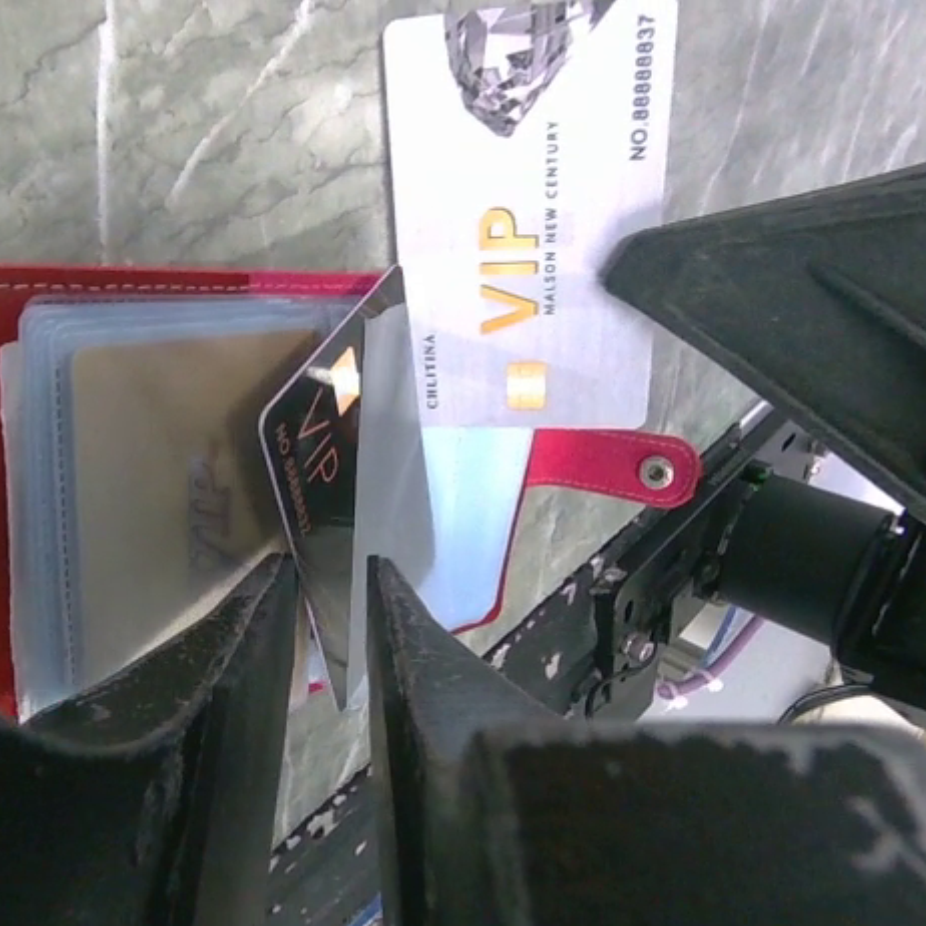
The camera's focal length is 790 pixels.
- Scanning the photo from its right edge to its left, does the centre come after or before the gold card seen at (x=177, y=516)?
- Before
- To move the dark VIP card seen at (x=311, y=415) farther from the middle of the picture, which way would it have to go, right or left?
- Left
